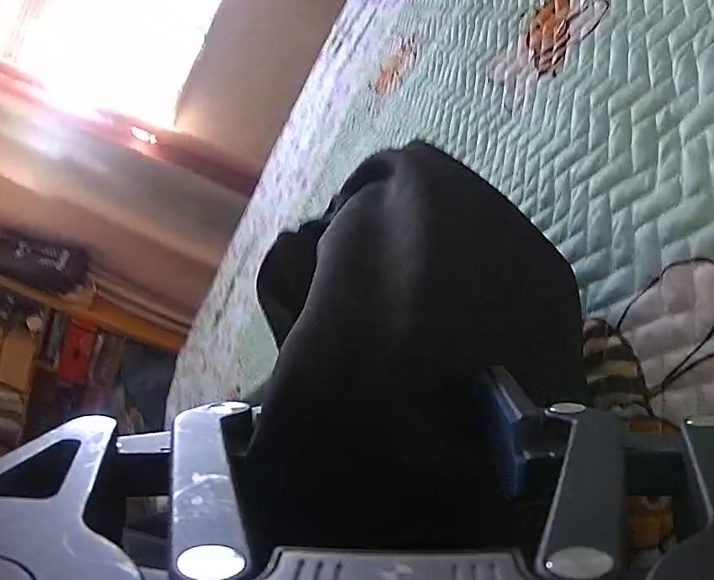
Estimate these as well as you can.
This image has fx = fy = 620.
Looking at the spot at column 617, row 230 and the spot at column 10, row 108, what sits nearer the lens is the spot at column 617, row 230.
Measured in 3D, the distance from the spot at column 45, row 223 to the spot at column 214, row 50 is 1.0 m.
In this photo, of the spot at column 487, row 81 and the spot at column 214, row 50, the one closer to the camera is the spot at column 487, row 81.
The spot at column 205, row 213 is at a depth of 2.6 m.
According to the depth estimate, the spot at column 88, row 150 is 2.4 m from the camera.
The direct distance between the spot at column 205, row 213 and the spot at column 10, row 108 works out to 1.0 m.
